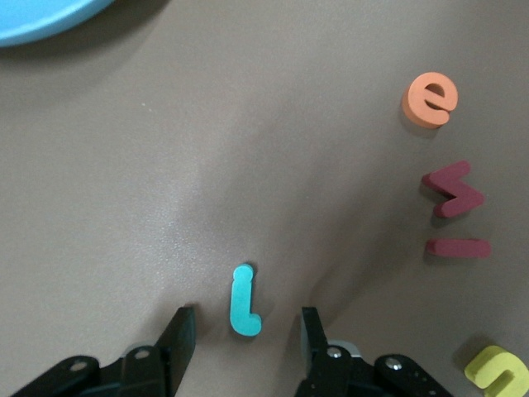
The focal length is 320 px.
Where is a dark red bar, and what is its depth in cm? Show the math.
Pixel: (459, 246)
Edges: (426, 248), (490, 248)
Size in the image = 490 - 426 = 64 px
Actual size: about 3.0 cm
Depth = focal length * actual size / size in the image = 320 * 3.0 / 64 = 15.0 cm
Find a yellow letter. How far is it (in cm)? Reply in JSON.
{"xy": [496, 370], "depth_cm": 15.4}
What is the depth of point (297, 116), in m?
0.164
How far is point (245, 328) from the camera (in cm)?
15.0
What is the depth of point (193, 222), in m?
0.159
